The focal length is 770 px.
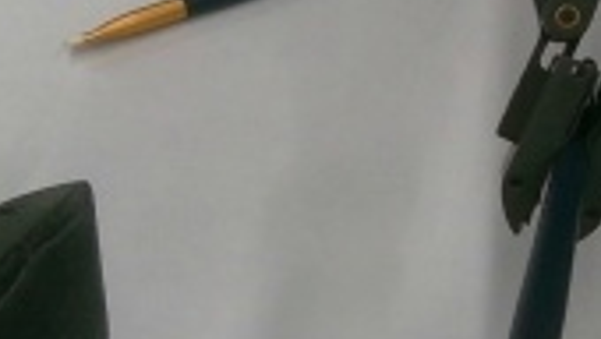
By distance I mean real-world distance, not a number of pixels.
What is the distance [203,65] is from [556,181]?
0.456ft

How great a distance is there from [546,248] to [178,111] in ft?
0.466

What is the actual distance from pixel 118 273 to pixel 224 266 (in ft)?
0.095

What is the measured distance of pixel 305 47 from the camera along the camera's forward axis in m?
0.269

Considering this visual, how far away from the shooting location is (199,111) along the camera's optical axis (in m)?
0.249

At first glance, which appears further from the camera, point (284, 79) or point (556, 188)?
point (284, 79)

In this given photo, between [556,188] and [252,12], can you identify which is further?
[252,12]

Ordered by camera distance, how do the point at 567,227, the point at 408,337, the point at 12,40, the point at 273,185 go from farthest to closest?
the point at 12,40 > the point at 273,185 > the point at 408,337 > the point at 567,227

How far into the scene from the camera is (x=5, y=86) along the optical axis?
247mm

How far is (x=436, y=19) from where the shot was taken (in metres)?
0.283

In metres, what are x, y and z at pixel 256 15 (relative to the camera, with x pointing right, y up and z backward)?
(-0.015, 0.055, -0.275)

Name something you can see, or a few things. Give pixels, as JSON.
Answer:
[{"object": "dark pen", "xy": [532, 330]}]

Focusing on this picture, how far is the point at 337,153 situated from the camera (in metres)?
0.246

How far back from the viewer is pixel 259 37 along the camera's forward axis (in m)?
0.269

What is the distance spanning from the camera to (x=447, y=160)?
0.249 m

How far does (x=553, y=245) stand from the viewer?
5.46 inches

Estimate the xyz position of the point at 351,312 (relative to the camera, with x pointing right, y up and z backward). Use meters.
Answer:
(0.015, -0.040, -0.216)
